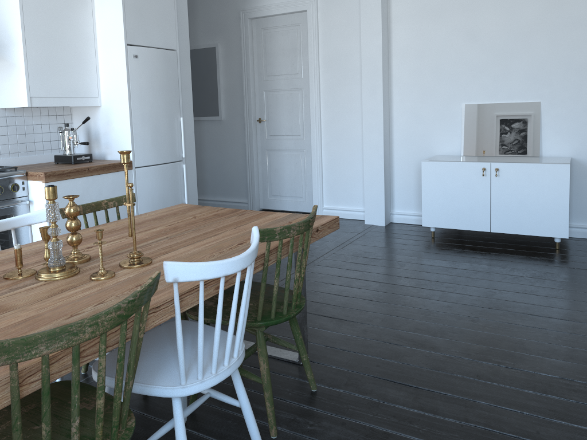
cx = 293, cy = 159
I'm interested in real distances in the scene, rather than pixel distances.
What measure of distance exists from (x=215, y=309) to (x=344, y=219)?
3691 mm

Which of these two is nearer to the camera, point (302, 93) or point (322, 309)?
point (322, 309)

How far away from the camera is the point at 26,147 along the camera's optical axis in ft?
13.3

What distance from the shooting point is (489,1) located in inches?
187

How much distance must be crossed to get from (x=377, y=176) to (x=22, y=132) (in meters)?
3.30

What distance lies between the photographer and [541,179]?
417 cm

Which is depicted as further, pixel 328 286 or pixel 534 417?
pixel 328 286

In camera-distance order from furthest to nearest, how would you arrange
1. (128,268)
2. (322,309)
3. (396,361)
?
(322,309) → (396,361) → (128,268)

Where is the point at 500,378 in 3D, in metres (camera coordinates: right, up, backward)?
(0.93, -0.99, -2.28)

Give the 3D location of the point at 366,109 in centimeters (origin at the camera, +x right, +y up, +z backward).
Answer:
(76, 52, -524)

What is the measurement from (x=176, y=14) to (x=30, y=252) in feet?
9.86

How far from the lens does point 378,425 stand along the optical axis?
1.98 metres

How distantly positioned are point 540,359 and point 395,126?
10.4 ft

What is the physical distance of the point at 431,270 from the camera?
3.82 metres

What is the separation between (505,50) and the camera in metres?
4.72

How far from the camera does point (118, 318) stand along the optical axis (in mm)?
1162

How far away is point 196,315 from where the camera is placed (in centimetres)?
201

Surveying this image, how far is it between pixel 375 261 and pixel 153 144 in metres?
2.09

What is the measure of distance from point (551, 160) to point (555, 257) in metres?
3.36

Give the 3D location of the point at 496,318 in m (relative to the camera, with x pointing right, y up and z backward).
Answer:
(1.17, -0.92, -2.92)

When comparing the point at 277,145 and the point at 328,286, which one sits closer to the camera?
the point at 328,286

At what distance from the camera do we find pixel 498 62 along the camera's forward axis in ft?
15.6

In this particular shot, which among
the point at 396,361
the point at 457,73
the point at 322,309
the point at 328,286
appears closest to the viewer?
the point at 396,361
